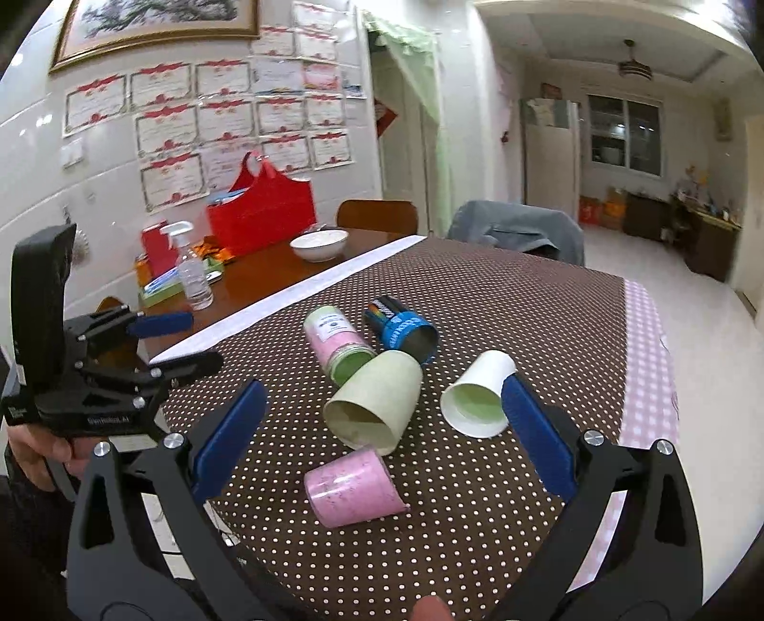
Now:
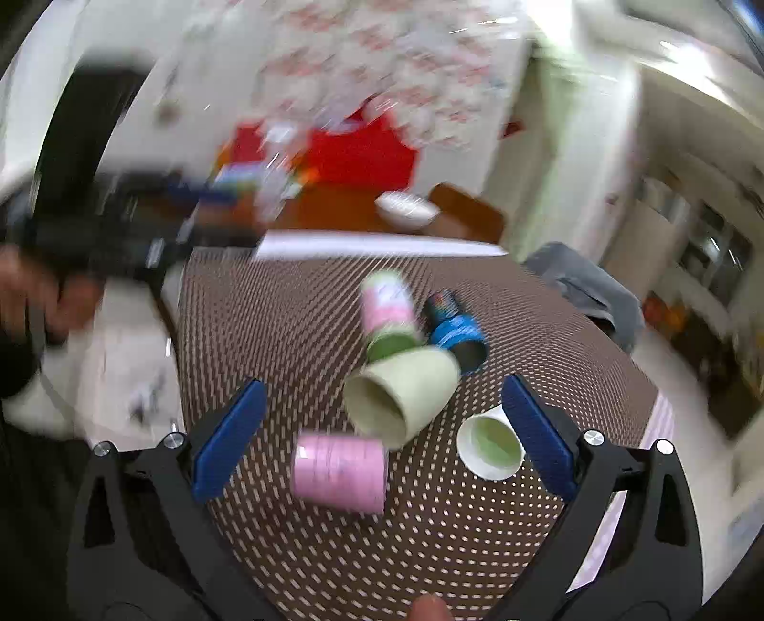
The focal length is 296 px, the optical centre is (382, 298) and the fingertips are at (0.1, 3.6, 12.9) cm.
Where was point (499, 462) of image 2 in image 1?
[492, 417]
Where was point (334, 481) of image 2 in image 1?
[349, 500]
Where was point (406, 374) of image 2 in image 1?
[372, 385]
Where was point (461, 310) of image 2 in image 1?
[399, 307]
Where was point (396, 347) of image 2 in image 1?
[356, 365]
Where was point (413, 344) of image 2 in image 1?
[369, 356]
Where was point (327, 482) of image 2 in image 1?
[344, 503]
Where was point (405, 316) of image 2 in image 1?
[352, 335]
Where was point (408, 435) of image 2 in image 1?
[396, 435]
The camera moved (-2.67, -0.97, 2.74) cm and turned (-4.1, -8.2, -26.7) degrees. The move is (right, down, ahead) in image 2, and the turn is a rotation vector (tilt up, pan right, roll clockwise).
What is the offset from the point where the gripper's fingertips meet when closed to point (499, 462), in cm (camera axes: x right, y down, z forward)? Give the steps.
Match in image 1: (492, 417)
Lens distortion: too large to triangulate
Depth ~ 24.8 cm
Right of the camera ~ 11.9 cm
Down from the camera ~ 16.5 cm
Offset = (right, down, depth) - fingertips = (11.9, 16.5, 24.8) - (0.1, 3.6, 12.9) = (11.8, 12.9, 11.9) cm
Between the fingers? no
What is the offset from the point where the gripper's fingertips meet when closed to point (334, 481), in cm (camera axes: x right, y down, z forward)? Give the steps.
Match in image 1: (349, 500)
Lens distortion: large, but it has little effect on this depth
With the camera's turn undone = (349, 500) rotated by (4.1, 8.2, 26.7) degrees = (314, 442)
Disparity in y = 442 - 481 = -39 px
Pixels from centre = 442 - 298 = 144 px
Depth = (focal length * move down - pixels from centre * move ahead) / disparity = (296 * (-0.97) - 144 * 2.74) / (-39) = (-287.12 - 394.56) / (-39) = -681.68 / (-39) = 17.5 cm
Right of the camera ~ -3.3 cm
Down from the camera ~ 12.7 cm
Offset = (right, down, depth) - fingertips = (-3.3, 12.7, 17.5) - (0.1, 3.6, 12.9) = (-3.4, 9.1, 4.6) cm
Between the fingers? no
